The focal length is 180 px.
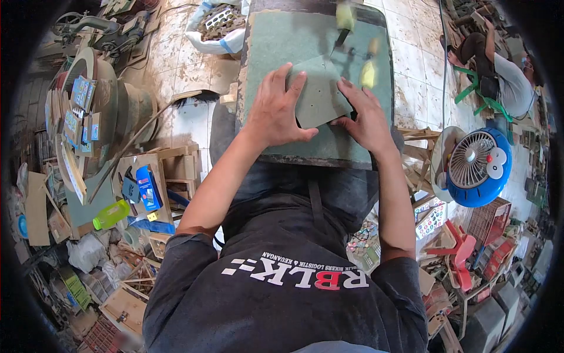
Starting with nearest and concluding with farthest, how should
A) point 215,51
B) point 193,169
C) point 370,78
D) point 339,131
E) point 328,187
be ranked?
point 370,78, point 339,131, point 328,187, point 215,51, point 193,169

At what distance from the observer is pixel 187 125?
1.040 m

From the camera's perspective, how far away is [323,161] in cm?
39.1

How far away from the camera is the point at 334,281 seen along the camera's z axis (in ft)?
0.794

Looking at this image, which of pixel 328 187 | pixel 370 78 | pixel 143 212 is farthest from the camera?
pixel 143 212

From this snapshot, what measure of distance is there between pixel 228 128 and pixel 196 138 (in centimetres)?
73.9

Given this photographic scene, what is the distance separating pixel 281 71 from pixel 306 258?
33.8cm

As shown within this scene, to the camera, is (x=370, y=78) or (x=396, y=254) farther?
(x=396, y=254)

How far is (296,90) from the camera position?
0.310 m

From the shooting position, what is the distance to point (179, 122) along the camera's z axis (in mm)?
1032

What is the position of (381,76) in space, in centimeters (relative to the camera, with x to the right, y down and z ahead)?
(22.6, -24.2, 33.2)

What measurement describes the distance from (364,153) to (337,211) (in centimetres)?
16.8

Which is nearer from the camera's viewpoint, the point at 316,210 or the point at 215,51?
the point at 316,210

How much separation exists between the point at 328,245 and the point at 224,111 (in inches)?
17.73

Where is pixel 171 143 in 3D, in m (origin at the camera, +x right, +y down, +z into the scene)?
(-0.794, -0.253, 1.070)

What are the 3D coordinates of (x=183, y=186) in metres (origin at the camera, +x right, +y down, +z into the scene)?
(-0.596, 0.040, 0.945)

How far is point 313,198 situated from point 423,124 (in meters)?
1.143

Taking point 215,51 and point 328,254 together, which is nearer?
point 328,254

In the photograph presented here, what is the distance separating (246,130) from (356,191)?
319mm

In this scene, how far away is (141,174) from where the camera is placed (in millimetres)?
615

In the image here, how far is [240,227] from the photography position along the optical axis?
42.0 cm

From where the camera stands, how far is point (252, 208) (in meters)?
0.426

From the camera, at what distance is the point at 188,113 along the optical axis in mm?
1013
